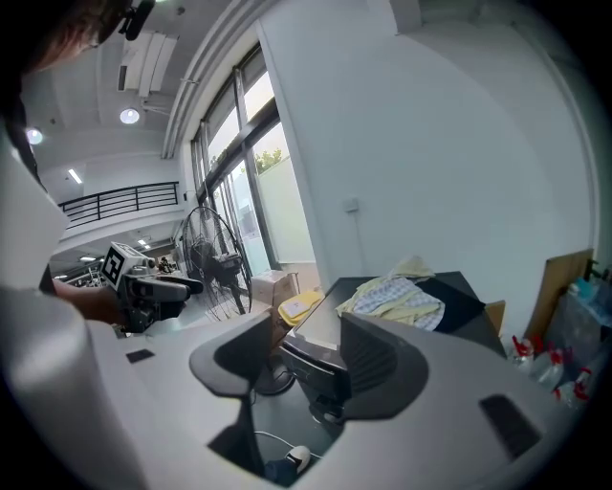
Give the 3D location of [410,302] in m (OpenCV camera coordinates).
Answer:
(0.312, 0.178, 0.360)

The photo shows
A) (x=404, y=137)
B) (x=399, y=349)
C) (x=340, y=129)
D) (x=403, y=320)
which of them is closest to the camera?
(x=399, y=349)

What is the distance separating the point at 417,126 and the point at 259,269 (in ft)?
8.48

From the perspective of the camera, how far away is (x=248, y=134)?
1.65 meters

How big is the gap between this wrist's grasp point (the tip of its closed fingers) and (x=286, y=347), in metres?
0.40

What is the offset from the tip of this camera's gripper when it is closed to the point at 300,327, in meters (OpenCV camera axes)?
(-0.012, 0.242, 0.358)

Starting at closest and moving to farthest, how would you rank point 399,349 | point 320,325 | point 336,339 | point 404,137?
point 399,349 < point 336,339 < point 320,325 < point 404,137

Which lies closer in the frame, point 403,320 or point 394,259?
point 403,320

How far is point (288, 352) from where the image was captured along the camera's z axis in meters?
0.37

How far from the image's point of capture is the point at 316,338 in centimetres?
39.9

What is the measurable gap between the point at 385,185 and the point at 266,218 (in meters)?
1.62

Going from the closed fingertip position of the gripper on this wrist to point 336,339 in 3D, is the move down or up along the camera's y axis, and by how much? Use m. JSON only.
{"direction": "down", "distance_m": 0.228}

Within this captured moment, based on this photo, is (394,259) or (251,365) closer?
(251,365)

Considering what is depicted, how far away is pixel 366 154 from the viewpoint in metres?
0.77

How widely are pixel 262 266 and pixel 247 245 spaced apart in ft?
1.57

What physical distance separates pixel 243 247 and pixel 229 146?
178.1 cm

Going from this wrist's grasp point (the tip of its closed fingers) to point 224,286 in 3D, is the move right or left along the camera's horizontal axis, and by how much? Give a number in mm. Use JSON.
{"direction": "left", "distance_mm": 530}

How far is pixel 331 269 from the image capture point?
1.13 m

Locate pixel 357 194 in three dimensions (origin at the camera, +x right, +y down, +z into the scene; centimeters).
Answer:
(32.8, -31.5, 87.9)

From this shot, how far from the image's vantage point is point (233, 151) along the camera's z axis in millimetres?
1947

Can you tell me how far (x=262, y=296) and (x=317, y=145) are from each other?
1.54m

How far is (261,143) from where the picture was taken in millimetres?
1738

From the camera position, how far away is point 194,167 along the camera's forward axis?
3490 millimetres

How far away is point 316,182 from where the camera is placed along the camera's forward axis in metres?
1.03

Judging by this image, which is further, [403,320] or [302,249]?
[302,249]

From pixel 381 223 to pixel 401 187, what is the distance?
24.7 cm

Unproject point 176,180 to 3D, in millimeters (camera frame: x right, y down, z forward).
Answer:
(-4734, -2304, 3974)
